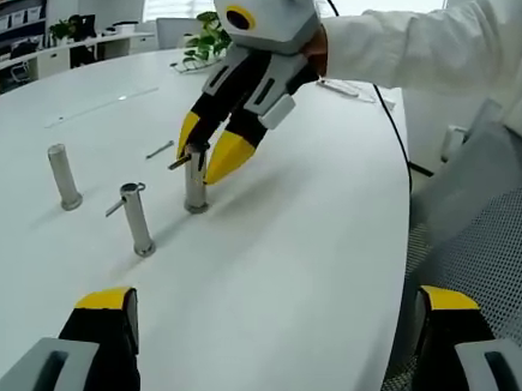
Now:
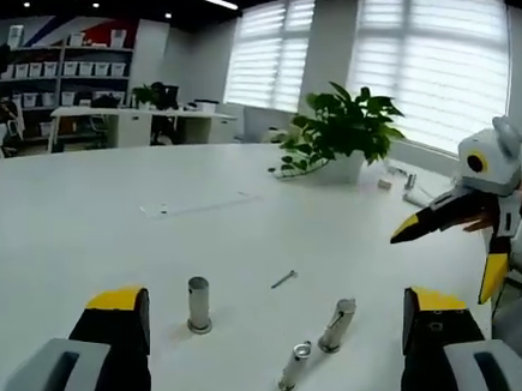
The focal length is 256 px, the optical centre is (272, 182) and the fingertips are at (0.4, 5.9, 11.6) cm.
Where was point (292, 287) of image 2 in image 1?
[167, 154]
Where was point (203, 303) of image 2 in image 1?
[65, 173]
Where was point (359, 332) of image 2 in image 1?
[231, 193]
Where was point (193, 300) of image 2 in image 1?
[56, 173]
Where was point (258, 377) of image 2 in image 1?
[119, 241]
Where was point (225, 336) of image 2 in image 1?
[93, 207]
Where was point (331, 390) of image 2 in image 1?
[194, 253]
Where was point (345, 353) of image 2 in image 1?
[215, 214]
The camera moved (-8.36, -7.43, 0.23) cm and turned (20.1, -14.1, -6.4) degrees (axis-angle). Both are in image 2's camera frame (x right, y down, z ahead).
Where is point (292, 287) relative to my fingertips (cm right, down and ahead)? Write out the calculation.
Same point in image 1: (167, 154)
Lens distortion: too large to triangulate
Depth ≈ 32.7 cm
Right of the camera ≈ 2.6 cm
Down from the camera ≈ 14.3 cm
Offset = (right, down, depth) - fingertips = (2.6, 14.3, 32.7) - (0.4, 5.9, 11.6) = (2.2, 8.4, 21.1) cm
Between the fingers? no
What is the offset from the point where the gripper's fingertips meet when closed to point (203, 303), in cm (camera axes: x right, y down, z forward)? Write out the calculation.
Same point in image 1: (65, 173)
Lens distortion: too large to triangulate
Depth ≈ 21.8 cm
Right of the camera ≈ -6.7 cm
Down from the camera ≈ 11.6 cm
Offset = (right, down, depth) - fingertips = (-6.7, 11.6, 21.8) - (0.4, 5.9, 11.6) = (-7.1, 5.7, 10.2) cm
Between the fingers? no
